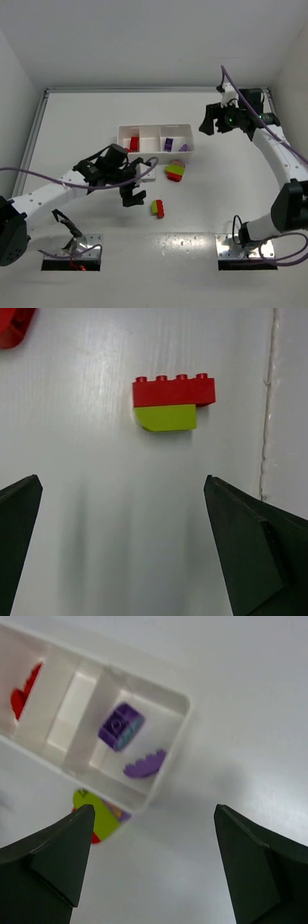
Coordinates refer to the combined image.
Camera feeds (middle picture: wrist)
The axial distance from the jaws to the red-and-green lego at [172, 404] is 8.3 cm.
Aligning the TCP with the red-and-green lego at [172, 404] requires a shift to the right.
